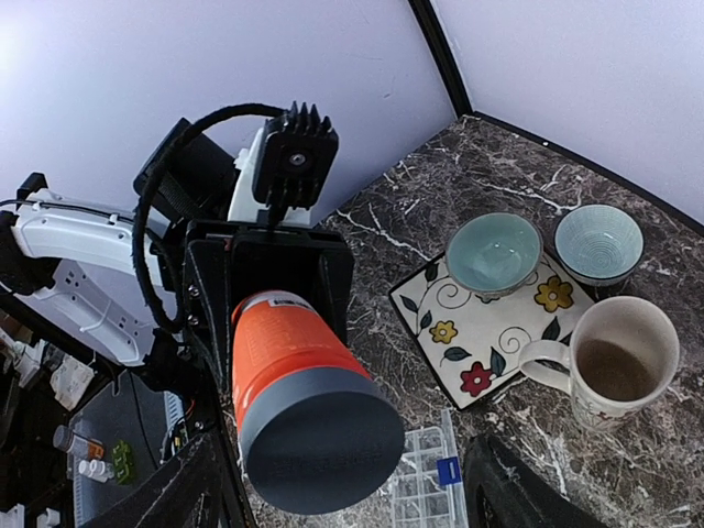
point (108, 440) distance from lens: 64cm
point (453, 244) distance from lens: 45cm
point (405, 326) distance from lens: 48cm
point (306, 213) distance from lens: 23cm
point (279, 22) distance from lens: 55cm
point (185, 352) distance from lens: 65cm
